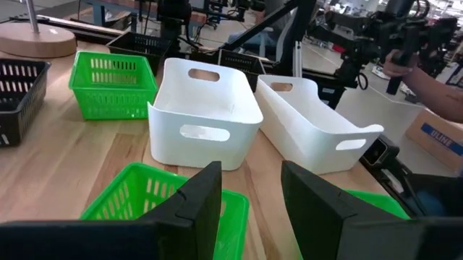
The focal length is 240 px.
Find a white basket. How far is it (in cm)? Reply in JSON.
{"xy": [218, 103], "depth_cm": 43.6}
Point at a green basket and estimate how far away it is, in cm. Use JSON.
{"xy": [97, 75], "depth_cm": 43.2}
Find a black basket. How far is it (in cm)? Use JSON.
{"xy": [23, 73], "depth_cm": 33.6}
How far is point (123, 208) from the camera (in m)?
0.202
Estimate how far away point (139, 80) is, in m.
0.457
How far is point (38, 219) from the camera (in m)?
0.206
